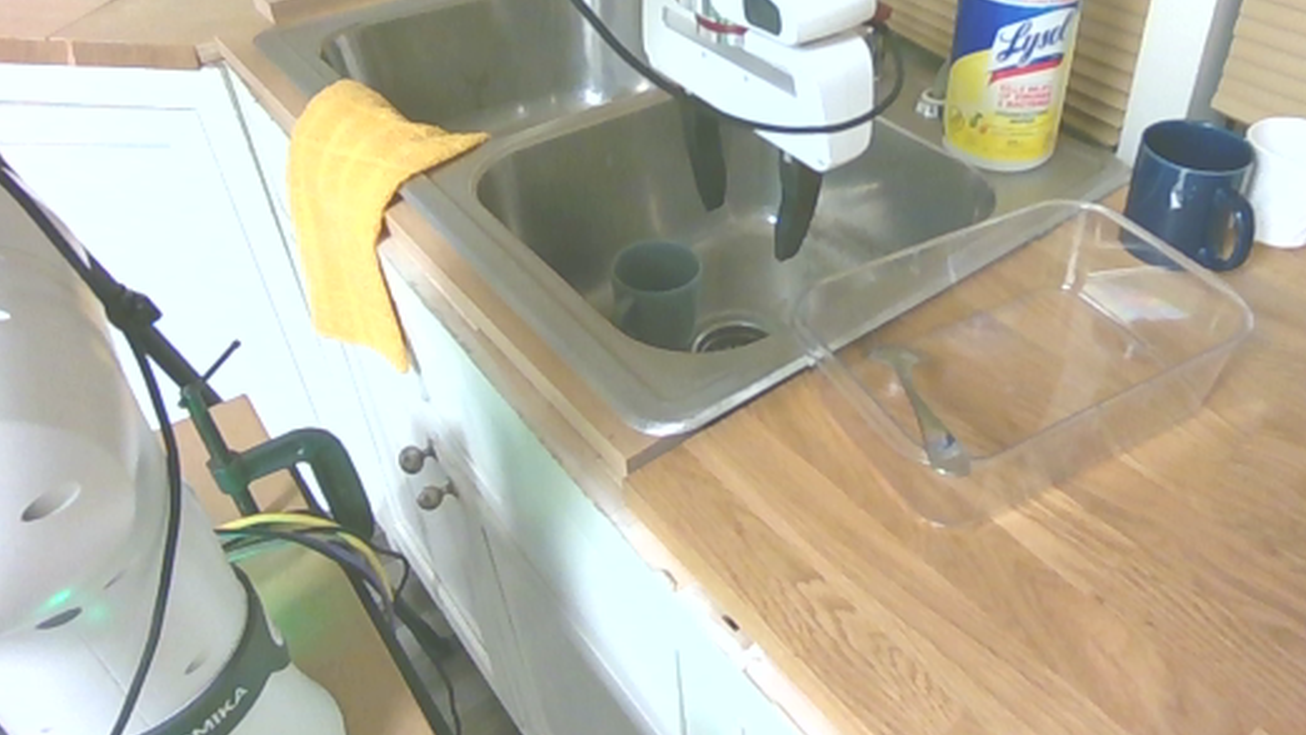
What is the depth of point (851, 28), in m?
0.554
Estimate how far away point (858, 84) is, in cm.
56.3
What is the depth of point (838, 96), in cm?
55.7
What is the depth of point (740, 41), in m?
0.603
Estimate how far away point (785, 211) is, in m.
0.642
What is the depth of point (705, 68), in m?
0.642
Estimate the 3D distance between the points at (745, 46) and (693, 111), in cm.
10.1
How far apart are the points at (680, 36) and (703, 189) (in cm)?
11.8
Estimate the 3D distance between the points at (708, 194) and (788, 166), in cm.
11.5
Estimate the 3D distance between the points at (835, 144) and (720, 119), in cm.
14.8
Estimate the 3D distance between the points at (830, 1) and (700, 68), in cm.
13.4
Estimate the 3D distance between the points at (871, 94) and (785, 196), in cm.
9.7
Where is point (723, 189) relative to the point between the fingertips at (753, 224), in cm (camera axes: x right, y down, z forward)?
-2.2, -2.7, 2.2
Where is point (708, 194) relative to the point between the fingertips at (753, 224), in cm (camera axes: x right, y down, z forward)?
-3.3, -2.2, 1.5
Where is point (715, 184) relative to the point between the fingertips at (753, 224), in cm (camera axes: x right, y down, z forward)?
-2.8, -3.0, 1.5
